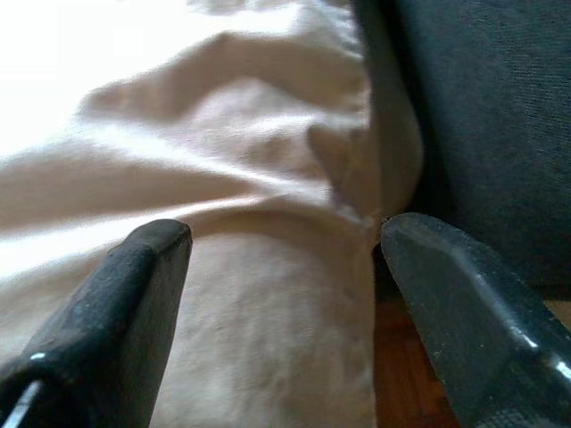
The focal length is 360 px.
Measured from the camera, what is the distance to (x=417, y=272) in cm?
8.4

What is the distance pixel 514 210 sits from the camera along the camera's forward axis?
182 millimetres

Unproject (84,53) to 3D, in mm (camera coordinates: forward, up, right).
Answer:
(145, 64, -81)

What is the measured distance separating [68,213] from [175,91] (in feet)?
0.200

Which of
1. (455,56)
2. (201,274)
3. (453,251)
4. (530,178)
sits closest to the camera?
(453,251)

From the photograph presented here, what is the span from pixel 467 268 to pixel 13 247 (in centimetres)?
14.5

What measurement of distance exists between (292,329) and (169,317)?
0.062 m

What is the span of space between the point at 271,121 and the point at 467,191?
0.147 meters

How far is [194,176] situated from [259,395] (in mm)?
83

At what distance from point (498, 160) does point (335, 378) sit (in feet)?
0.450

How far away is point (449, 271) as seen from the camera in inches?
2.77

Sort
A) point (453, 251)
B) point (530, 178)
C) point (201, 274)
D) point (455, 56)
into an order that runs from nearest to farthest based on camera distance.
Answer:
point (453, 251) < point (201, 274) < point (530, 178) < point (455, 56)

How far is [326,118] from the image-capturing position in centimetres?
15.2

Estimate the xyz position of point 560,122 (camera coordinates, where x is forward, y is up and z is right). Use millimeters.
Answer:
(138, 34, 109)

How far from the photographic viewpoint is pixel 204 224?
5.31 inches

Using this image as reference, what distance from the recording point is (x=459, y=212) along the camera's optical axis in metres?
0.241

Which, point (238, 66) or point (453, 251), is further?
point (238, 66)

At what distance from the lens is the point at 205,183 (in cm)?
13.6

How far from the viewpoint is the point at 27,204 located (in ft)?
0.430

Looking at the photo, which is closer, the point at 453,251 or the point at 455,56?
the point at 453,251

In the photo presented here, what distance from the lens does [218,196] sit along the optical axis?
0.136m

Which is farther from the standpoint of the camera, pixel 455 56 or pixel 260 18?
pixel 455 56

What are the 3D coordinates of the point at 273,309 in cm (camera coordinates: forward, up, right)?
(13.2, -3.7, -0.3)
